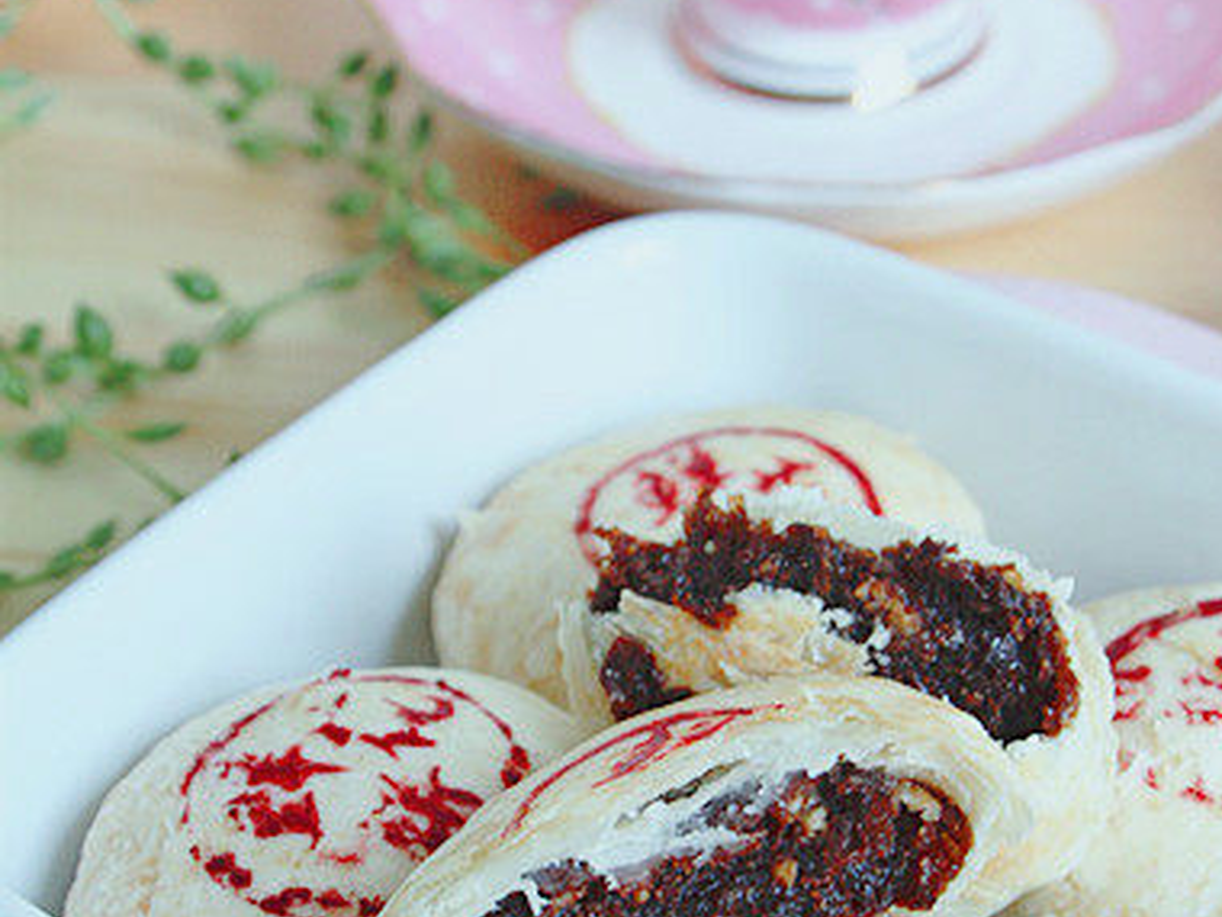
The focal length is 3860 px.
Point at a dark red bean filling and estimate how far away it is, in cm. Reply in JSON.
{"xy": [670, 915], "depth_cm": 41.5}
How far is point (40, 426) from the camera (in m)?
0.528
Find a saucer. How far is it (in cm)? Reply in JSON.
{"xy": [934, 159], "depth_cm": 56.3}
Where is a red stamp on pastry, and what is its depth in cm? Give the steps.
Pixel: (342, 789)
Edges: (191, 851), (503, 722)
Size in pixels = sqrt((503 - 191)^2 + (851 - 722)^2) = 338 px
Actual size: about 3.8 cm
Depth = focal length * actual size / size in pixels = 3860 * 3.8 / 338 = 43.4 cm
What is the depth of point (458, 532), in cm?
48.5
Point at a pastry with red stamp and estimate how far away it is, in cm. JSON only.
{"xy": [676, 876], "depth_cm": 41.6}
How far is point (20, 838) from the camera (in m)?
0.439
